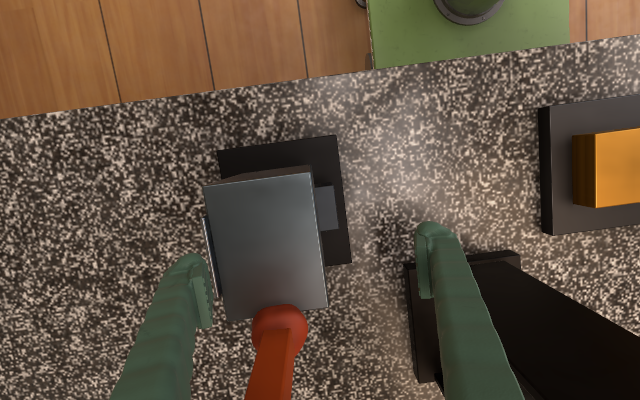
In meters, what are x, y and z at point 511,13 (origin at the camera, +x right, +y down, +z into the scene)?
(0.496, -0.483, 0.840)

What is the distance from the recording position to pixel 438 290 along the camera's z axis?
5.46 inches

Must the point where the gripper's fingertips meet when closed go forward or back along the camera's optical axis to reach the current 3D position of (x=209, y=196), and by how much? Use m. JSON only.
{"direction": "forward", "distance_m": 0.035}

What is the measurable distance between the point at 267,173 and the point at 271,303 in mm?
122

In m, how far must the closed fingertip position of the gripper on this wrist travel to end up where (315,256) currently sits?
0.045

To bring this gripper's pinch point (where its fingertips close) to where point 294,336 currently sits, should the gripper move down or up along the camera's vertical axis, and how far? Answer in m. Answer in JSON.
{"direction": "down", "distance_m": 0.067}

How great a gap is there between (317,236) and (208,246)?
3.52 inches

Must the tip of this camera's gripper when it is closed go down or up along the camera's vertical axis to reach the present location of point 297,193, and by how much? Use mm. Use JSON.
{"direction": "up", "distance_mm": 51}

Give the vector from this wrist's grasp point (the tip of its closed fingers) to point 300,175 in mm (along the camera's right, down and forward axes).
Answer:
(-11, -65, 34)

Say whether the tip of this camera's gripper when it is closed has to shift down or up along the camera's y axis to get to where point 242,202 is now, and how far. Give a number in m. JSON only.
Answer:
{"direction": "up", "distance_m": 0.043}

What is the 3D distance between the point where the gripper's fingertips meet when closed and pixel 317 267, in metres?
0.048

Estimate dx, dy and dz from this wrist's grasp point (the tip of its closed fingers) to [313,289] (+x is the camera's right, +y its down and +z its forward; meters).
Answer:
(-0.001, 0.031, 0.049)

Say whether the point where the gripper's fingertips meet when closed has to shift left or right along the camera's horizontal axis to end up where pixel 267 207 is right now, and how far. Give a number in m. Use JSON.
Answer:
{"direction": "left", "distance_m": 0.038}

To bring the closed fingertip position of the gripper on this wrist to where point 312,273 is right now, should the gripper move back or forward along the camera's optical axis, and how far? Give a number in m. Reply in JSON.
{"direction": "forward", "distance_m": 0.047}

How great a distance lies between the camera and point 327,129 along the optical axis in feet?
1.563

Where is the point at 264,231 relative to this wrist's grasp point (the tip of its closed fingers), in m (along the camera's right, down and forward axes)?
(-0.041, -0.019, 0.040)

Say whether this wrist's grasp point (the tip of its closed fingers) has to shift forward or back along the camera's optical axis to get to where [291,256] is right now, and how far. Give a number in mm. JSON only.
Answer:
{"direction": "forward", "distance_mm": 44}

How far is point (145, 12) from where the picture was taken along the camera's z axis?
129.5 centimetres

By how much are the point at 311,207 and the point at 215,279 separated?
100mm

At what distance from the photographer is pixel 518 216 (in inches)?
19.77
